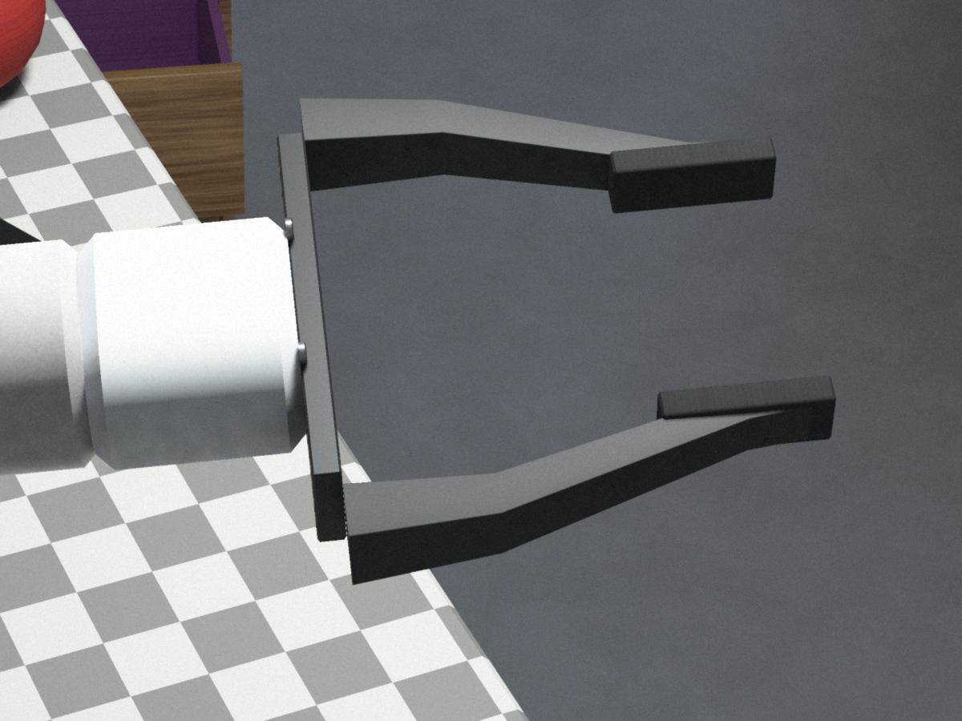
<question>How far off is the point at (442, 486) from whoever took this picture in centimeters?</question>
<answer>59.3</answer>
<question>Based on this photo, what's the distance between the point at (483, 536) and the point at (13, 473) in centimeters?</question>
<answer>10.1</answer>
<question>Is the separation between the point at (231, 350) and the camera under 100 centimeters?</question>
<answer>yes</answer>
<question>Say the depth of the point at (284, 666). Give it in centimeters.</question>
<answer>77.7</answer>
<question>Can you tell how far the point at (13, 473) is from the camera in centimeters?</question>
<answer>62.0</answer>
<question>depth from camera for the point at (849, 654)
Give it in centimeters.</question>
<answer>208.6</answer>
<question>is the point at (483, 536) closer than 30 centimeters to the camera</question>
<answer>no</answer>
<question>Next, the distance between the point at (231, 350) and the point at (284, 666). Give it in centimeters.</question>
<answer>19.1</answer>
